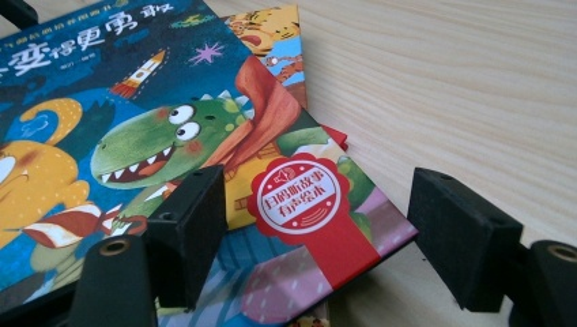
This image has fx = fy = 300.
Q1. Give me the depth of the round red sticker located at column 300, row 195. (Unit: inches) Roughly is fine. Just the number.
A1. 4

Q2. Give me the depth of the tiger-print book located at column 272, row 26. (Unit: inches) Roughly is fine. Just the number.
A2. 8

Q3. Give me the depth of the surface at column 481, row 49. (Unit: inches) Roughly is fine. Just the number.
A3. 7

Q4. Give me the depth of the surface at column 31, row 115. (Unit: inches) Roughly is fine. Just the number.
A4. 6

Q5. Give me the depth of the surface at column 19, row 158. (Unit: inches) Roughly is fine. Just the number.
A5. 5

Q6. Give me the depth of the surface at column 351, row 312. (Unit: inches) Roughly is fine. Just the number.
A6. 5

